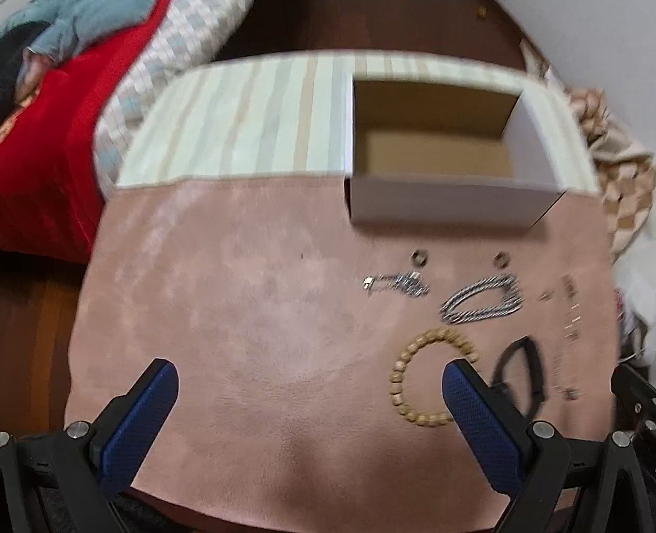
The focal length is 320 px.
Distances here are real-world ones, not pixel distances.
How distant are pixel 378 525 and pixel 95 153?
1.730ft

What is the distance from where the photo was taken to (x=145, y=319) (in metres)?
0.268

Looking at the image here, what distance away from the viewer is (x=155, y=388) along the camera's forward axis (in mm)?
86

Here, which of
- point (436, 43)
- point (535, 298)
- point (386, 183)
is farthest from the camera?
point (436, 43)

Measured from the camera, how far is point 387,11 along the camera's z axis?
3.841ft

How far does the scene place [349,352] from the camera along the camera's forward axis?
248 mm

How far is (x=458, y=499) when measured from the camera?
0.642 feet

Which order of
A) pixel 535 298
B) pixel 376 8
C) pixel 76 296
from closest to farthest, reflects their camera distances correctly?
pixel 535 298 < pixel 76 296 < pixel 376 8

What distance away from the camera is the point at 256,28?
46.09 inches

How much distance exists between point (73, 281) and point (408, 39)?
5.062 ft

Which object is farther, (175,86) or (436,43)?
(436,43)

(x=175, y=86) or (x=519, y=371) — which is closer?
(x=519, y=371)

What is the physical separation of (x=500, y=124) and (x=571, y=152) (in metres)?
0.116

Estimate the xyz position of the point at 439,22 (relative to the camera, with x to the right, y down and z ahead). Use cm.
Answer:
(54.1, -113.1, 111.8)

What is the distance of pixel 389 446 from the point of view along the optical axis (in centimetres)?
21.9

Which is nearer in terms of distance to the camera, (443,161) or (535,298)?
(535,298)

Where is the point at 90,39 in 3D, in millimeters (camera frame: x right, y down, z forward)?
(-505, -500, 418)

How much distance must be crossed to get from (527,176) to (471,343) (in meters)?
0.172

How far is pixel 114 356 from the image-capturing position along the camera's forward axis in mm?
256

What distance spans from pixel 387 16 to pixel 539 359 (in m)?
1.552

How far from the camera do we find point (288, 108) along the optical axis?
34.4 cm

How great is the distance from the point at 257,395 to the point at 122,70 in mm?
512

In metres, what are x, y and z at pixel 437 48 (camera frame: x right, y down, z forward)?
(0.464, -0.889, 1.041)
